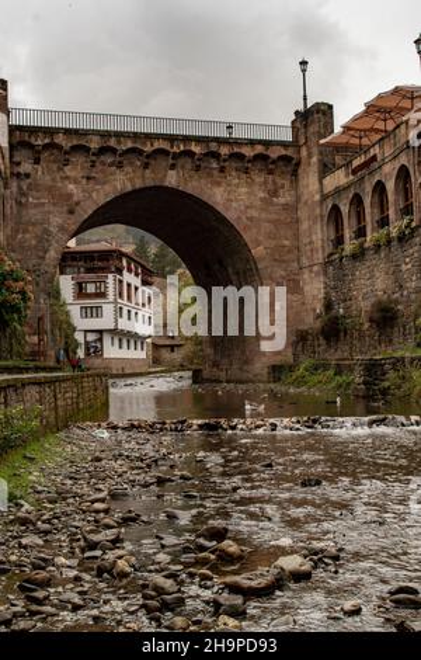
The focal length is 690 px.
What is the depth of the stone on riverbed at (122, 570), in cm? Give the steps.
Edge pixels: (112, 569), (133, 569)
True size ≈ 13.7 cm
Apparent size = 133 - 112 = 21 px
Depth = focal length · true size / apparent size = 690 · 13.7 / 21 = 450.1 cm
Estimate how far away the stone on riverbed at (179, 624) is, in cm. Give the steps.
Edge pixels: (166, 625), (190, 625)
True size ≈ 13.7 cm
Apparent size = 190 - 166 = 24 px
Depth = focal length · true size / apparent size = 690 · 13.7 / 24 = 393.9 cm
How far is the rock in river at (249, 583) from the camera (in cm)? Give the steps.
Edge pixels: (222, 584), (278, 576)
True size ≈ 36.5 cm
Apparent size = √((278 - 222)² + (584 - 576)²) = 57 px
Depth = focal length · true size / apparent size = 690 · 36.5 / 57 = 441.8 cm
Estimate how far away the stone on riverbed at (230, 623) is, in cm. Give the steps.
Edge pixels: (215, 623), (241, 624)
True size ≈ 14.5 cm
Apparent size = √((241 - 215)² + (624 - 623)²) = 26 px
Depth = focal length · true size / apparent size = 690 · 14.5 / 26 = 384.8 cm
